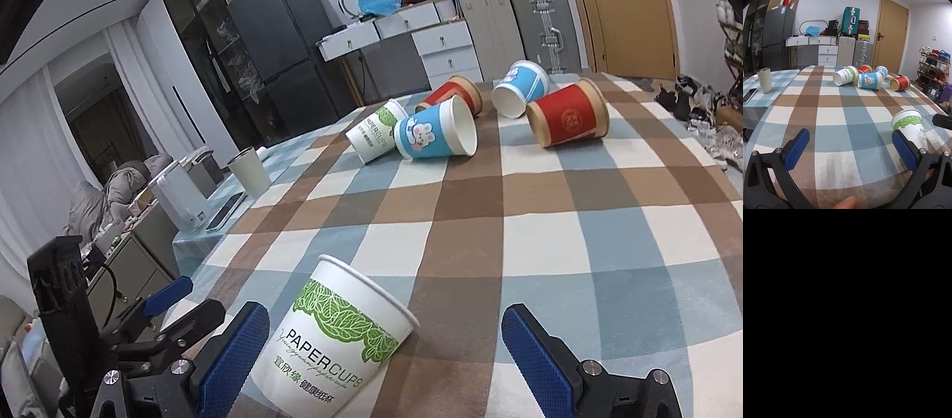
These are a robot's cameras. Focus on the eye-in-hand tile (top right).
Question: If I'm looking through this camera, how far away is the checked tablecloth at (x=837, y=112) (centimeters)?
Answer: That's 24.1 centimeters.

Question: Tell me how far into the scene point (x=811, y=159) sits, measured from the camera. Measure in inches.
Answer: Maybe 5.3 inches.

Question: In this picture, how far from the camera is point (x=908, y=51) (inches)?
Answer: It's roughly 81.6 inches from the lens.

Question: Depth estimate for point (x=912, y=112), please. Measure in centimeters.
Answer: Somewhere near 14.5 centimeters.

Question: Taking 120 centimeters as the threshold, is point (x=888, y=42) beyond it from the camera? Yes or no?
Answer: Yes

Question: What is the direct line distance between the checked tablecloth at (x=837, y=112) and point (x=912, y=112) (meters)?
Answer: Best guess: 0.168 meters.

